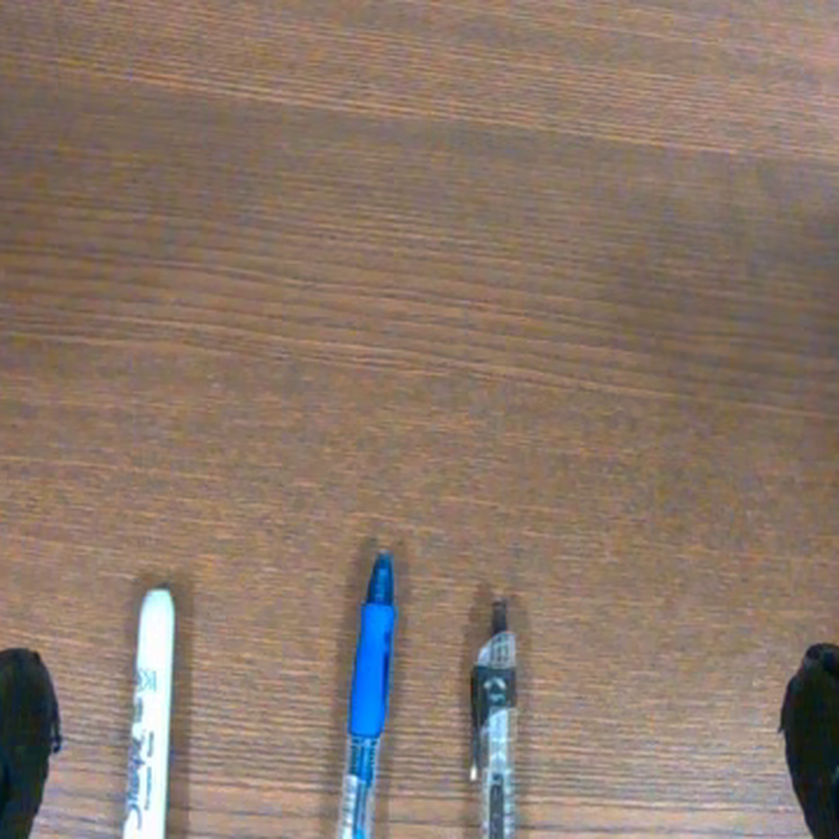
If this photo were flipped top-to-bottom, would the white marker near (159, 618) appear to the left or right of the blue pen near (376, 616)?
left
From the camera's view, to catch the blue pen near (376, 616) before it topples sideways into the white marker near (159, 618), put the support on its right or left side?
left
